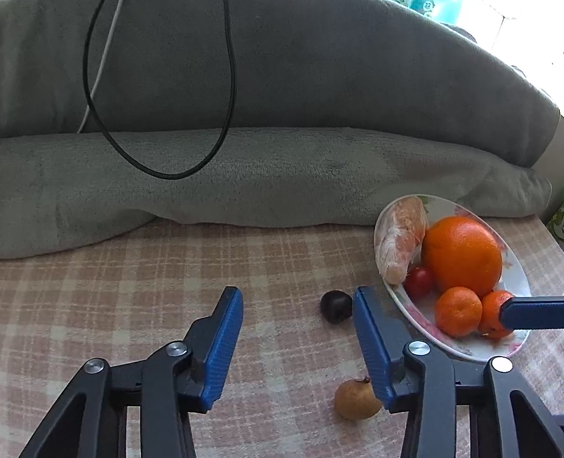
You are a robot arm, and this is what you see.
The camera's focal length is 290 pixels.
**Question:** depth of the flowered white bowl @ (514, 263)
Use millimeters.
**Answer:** approximately 229 millimeters

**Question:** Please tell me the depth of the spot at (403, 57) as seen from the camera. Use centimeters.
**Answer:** approximately 20.4 centimeters

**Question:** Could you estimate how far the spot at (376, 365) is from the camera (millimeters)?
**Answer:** approximately 80 millimeters

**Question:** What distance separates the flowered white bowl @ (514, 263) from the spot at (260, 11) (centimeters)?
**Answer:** approximately 32.8 centimeters

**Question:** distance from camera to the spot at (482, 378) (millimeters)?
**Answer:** approximately 60 millimeters

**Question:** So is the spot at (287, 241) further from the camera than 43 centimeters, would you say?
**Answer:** no

